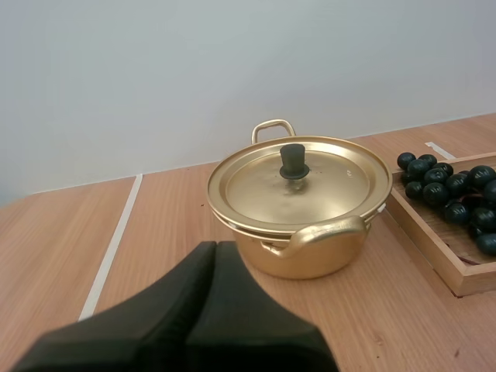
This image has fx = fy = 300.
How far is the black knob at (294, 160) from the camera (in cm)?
27.5
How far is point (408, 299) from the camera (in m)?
0.242
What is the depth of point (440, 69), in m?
0.456
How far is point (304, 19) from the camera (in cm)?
39.9
